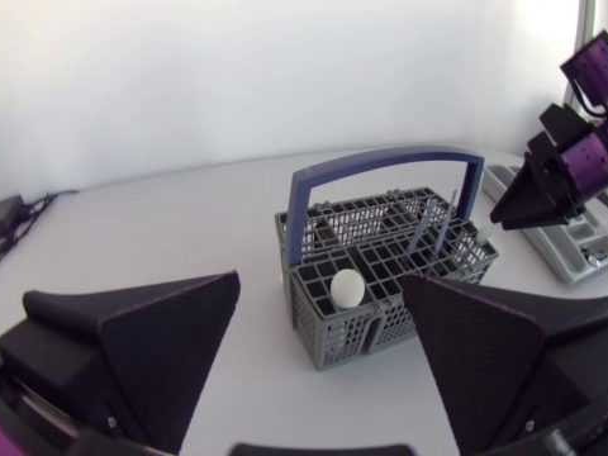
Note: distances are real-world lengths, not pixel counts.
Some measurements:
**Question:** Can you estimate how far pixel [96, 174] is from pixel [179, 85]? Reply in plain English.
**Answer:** The estimated distance from pixel [96, 174] to pixel [179, 85] is 31.6 cm.

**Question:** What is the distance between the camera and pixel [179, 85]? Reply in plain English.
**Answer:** The z-distance from the camera to pixel [179, 85] is 53.0 cm.

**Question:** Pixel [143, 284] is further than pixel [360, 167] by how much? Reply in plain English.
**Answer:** With pixel [360, 167] set to zero depth, pixel [143, 284] sits at 16.3 cm.

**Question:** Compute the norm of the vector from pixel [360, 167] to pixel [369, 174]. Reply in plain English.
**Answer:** The straight-line distance between pixel [360, 167] and pixel [369, 174] is 43.8 cm.

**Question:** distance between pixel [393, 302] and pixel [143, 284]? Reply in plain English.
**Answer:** Between pixel [393, 302] and pixel [143, 284], the distance is 35.1 cm.

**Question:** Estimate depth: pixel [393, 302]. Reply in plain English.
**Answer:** The depth of pixel [393, 302] is 23.4 cm.

